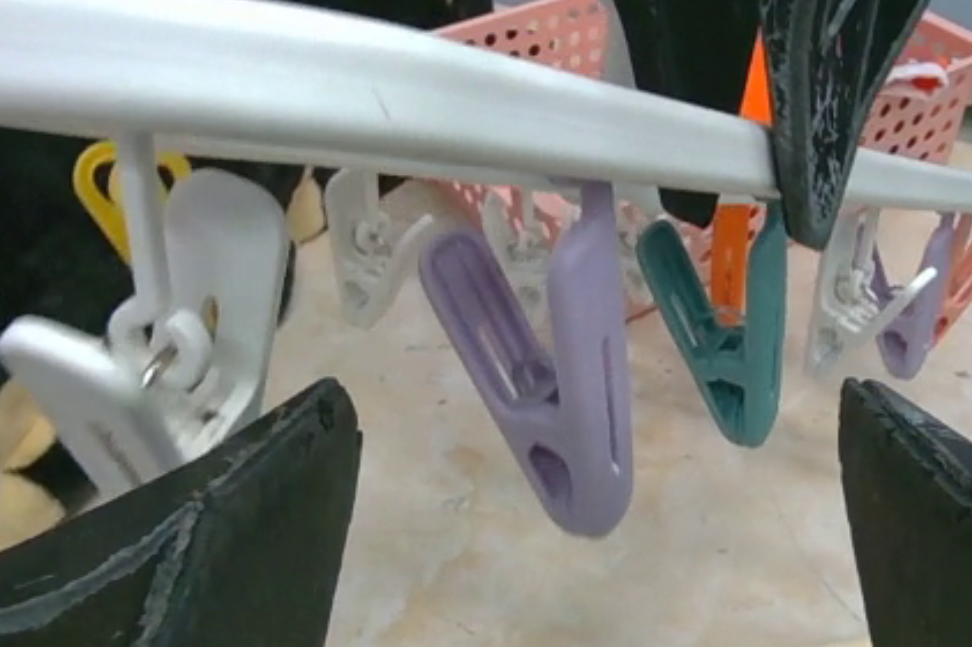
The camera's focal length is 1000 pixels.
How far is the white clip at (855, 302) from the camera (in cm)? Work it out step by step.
Actual span ≈ 2.7 cm
Endpoints: (820, 267), (884, 331)
Span in pixels = √((884 − 820)² + (331 − 267)²) = 91 px
Depth = focal length × actual span / span in pixels = 1000 × 2.7 / 91 = 29.7 cm
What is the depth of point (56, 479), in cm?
40.3
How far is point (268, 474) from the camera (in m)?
0.11
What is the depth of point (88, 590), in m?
0.07
